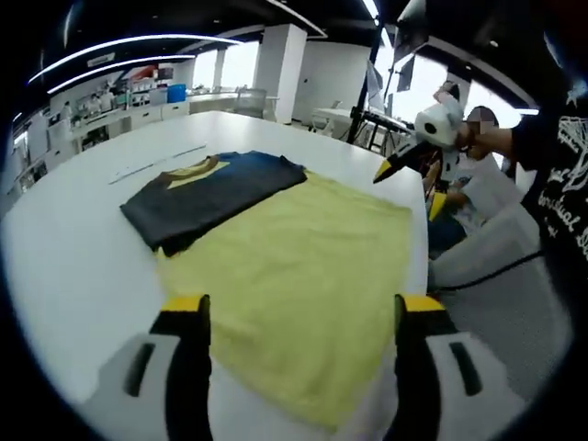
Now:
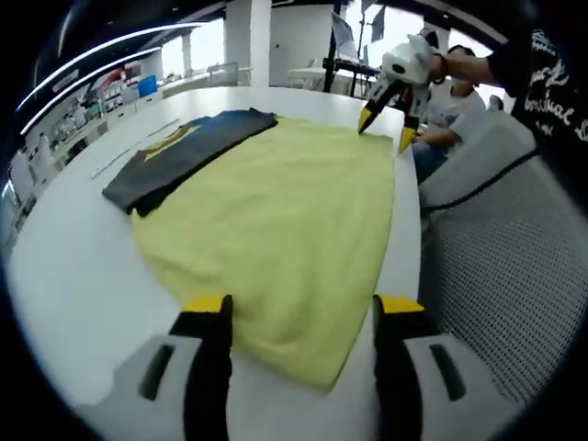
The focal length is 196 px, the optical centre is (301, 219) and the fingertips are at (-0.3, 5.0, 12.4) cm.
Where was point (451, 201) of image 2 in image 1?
[458, 284]
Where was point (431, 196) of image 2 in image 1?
[440, 276]
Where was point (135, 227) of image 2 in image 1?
[160, 266]
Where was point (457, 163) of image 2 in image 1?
[470, 247]
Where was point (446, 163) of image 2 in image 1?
[460, 245]
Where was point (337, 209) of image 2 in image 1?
[359, 287]
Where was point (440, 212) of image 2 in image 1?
[447, 297]
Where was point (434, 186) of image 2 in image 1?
[444, 267]
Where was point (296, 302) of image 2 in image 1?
[318, 368]
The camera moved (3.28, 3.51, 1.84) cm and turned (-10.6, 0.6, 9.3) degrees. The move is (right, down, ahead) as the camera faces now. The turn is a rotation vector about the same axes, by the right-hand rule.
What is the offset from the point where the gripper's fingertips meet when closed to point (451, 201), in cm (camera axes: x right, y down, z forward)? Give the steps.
Match in image 1: (458, 284)
Lens distortion: too large to triangulate
Estimated depth ≈ 16.8 cm
Right of the camera ≈ 16.5 cm
Down from the camera ≈ -2.0 cm
From the fingertips = (right, down, depth) − fingertips = (16.5, -2.0, 16.8) − (-0.3, 5.0, 12.4) = (16.8, -7.0, 4.4) cm
If I closed now, would that point be between the fingertips? no
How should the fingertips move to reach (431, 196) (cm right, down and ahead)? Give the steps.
Match in image 1: (440, 276)
Lens distortion: too large to triangulate
Estimated depth ≈ 20.9 cm
Right of the camera ≈ 16.6 cm
Down from the camera ≈ -3.0 cm
From the fingertips = (right, down, depth) − fingertips = (16.6, -3.0, 20.9) − (-0.3, 5.0, 12.4) = (16.9, -8.0, 8.5) cm
If I closed now, would that point be between the fingertips? no
